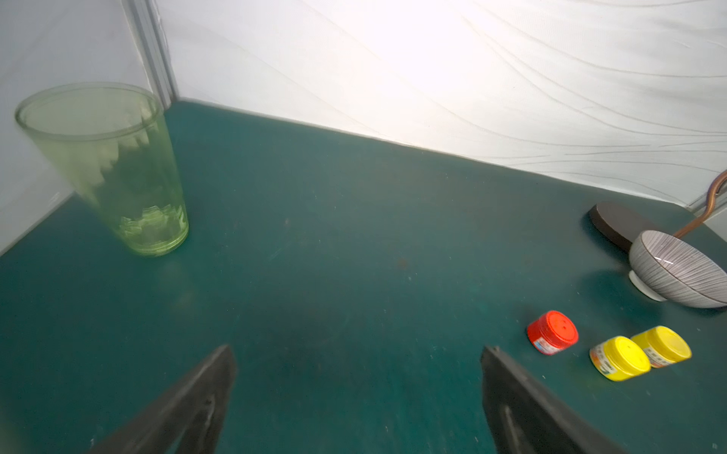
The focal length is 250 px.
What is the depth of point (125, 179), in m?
0.204
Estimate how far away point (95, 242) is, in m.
0.262
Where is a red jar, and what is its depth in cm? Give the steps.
Location: (553, 333)
Opposite edges: (533, 345), (570, 321)
Span in pixels = √((570 - 533)² + (345 - 321)²) = 44 px
Real span ≈ 4.4 cm
Depth = focal length · real span / span in pixels = 250 · 4.4 / 44 = 25.0 cm
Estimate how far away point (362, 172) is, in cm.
42.9
